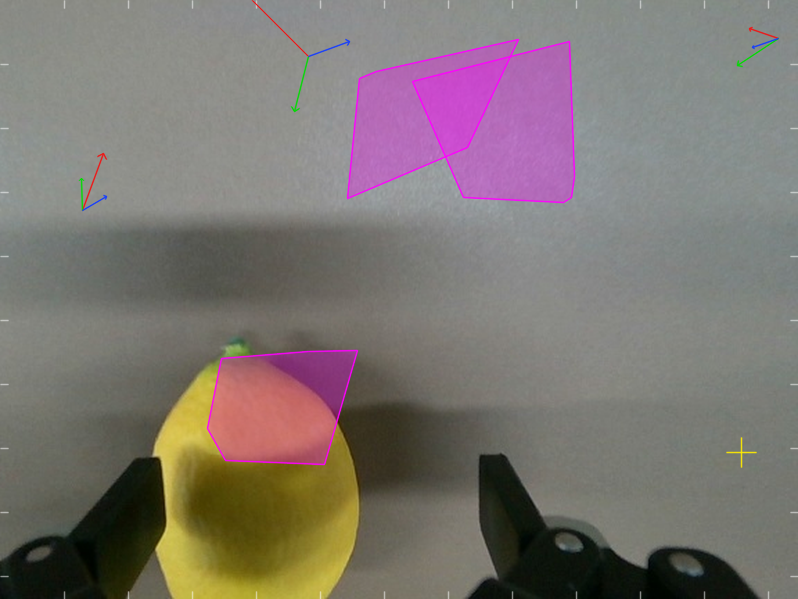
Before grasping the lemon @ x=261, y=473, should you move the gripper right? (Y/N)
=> N
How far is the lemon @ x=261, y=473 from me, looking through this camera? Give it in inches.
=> 6 inches
